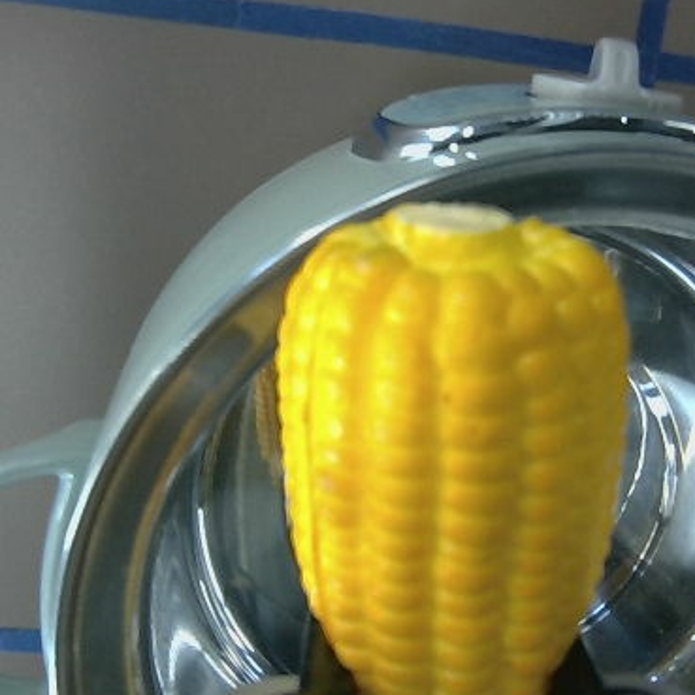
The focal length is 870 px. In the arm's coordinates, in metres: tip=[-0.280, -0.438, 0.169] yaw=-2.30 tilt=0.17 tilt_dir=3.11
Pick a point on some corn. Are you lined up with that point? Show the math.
Corn: at (456, 334)
Going straight down, the gripper lands at: (434, 639)
Error right in the image ≈ -0.005 m (measured in the arm's xy plane; from this camera angle, the point appears right of the landing spot)
Error up in the image ≈ 0.068 m
Image right, in the arm's axes = (cos(yaw), sin(yaw)) = (cos(-2.30), sin(-2.30)) = (-0.666, -0.746)
Image up, in the arm's axes = (-sin(yaw), cos(yaw)) = (0.746, -0.666)
Move = error right · image right + error up · image up = -0.005 · (-0.666, -0.746) + 0.068 · (0.746, -0.666) = (0.054, -0.042) m
New position = tip + move = (-0.280, -0.438) + (0.054, -0.042) = (-0.226, -0.480) m
Distance to move = √(0.054² + (-0.042)²) = 0.068 m
Lined up (within 0.02 m)? 0.068 ≥ 0.02, so no
